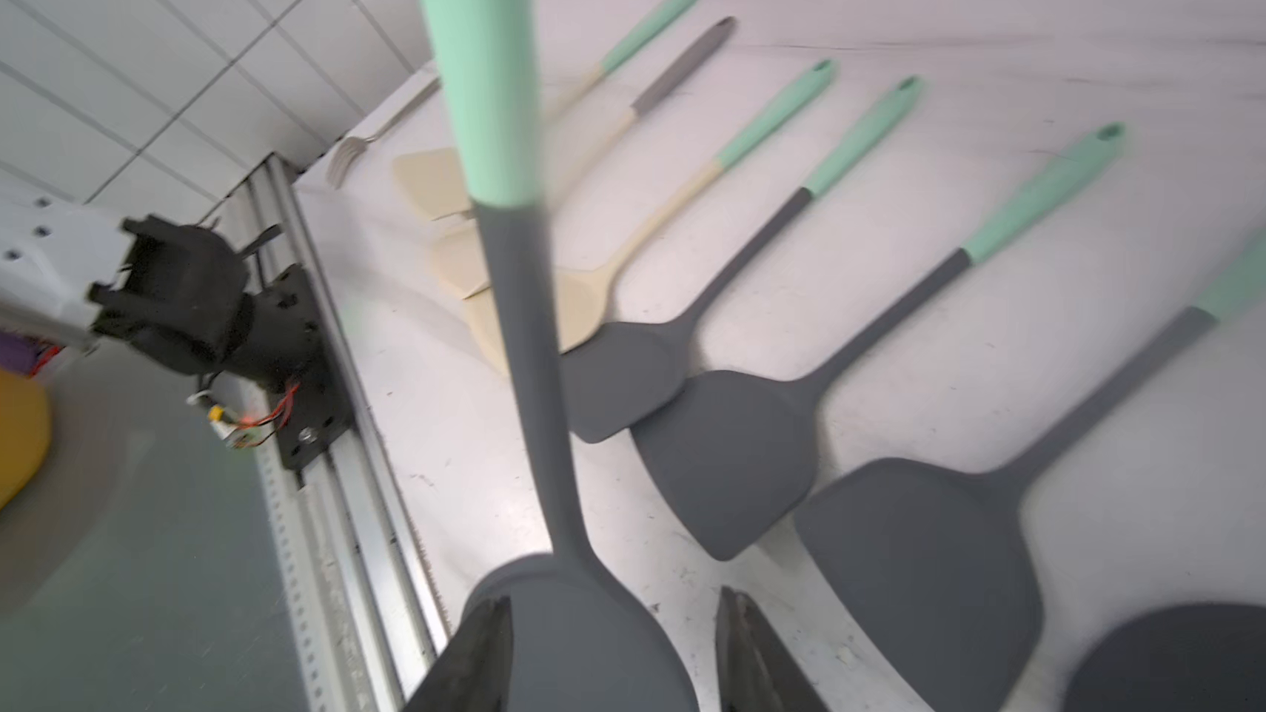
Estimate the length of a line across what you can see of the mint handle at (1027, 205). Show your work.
True size ~ 10.9 cm
Opposite edges: (968, 254), (1124, 127)
Apparent size = sqrt((1124 - 968)**2 + (254 - 127)**2) = 201 px
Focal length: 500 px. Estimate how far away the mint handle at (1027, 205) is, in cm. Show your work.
Depth = focal length * true size / apparent size = 500 * 10.9 / 201 = 27.1 cm
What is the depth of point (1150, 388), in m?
0.235
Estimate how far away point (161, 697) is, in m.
0.373
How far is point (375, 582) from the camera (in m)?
0.346
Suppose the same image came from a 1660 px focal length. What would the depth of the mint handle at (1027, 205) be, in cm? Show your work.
Depth = focal length * true size / apparent size = 1660 * 10.9 / 201 = 90.0 cm
